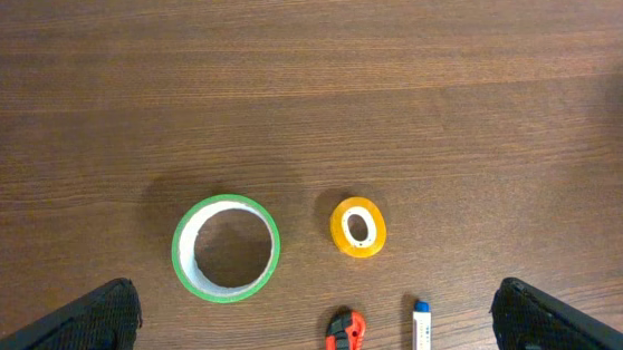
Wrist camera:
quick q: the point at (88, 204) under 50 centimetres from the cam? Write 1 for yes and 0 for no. 1
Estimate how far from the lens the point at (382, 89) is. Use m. Maybe 0.40 metres.
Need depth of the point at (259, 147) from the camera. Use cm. It's about 38 centimetres away.
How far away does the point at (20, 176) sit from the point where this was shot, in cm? About 36 centimetres.
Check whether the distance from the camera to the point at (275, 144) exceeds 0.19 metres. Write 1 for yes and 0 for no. 1
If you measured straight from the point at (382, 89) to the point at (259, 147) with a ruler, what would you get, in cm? Estimated: 15 centimetres.
